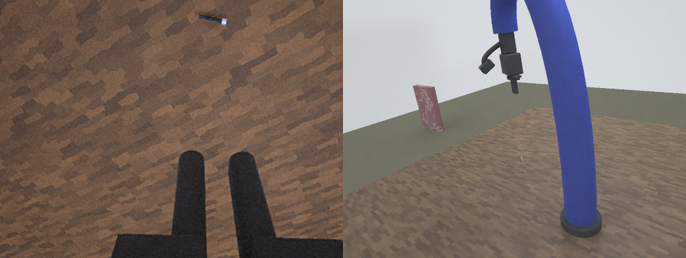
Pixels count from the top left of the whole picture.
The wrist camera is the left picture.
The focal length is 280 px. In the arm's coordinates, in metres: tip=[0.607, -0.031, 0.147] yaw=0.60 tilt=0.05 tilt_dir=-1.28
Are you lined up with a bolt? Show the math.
Bolt: at (213, 19)
Going straight down, the gripper lands at: (208, 20)
Offset right in the picture ≈ 0.004 m
Offset up in the picture ≈ 0.003 m
Picture right, in the arm's axes = (cos(yaw), sin(yaw)) = (cos(0.60), sin(0.60)) = (0.825, 0.565)
Picture up, in the arm's axes = (-sin(yaw), cos(yaw)) = (-0.565, 0.825)
Move = offset right × picture right + offset up × picture up = 0.004 × (0.825, 0.565) + 0.003 × (-0.565, 0.825) = (0.002, 0.005) m
Goal = tip + move = (0.607, -0.031) + (0.002, 0.005) = (0.609, -0.026) m
Distance to move = √(0.002² + 0.005²) = 0.005 m
Lined up (within 0.02 m)? 0.005 < 0.02, so yes
